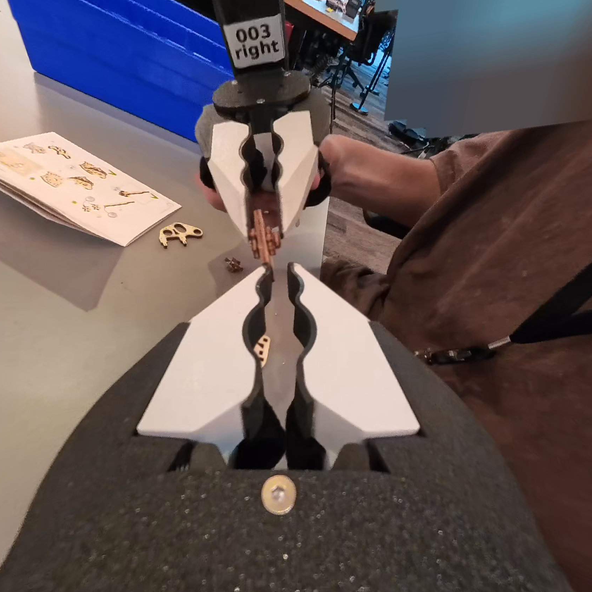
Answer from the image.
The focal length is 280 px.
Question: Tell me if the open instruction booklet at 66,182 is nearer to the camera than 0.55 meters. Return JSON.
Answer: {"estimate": true}

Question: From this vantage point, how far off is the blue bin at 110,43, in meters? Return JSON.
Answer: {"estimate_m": 0.327}

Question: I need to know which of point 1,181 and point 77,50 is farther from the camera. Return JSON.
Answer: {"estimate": "point 77,50"}

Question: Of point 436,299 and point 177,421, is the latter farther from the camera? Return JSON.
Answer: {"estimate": false}

